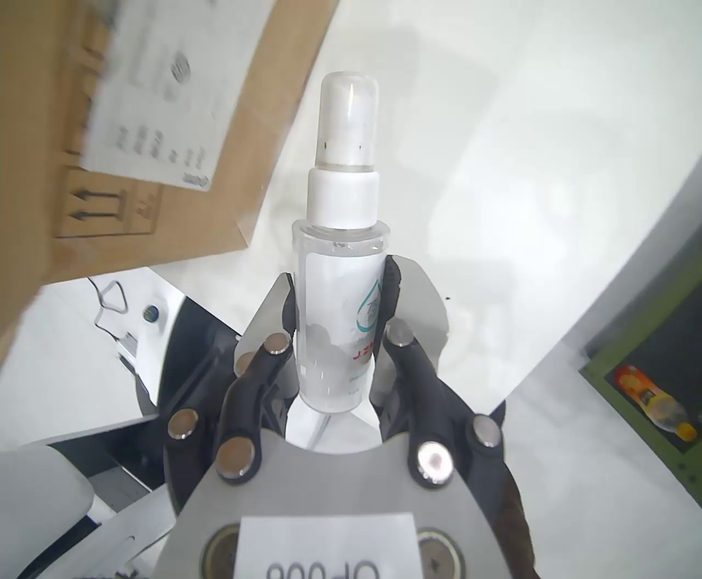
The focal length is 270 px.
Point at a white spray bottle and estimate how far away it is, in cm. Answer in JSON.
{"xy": [340, 242], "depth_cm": 9.7}
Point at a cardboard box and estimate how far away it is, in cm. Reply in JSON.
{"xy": [96, 234], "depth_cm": 12.1}
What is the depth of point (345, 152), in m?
0.093
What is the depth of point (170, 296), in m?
0.661
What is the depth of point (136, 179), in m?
0.126
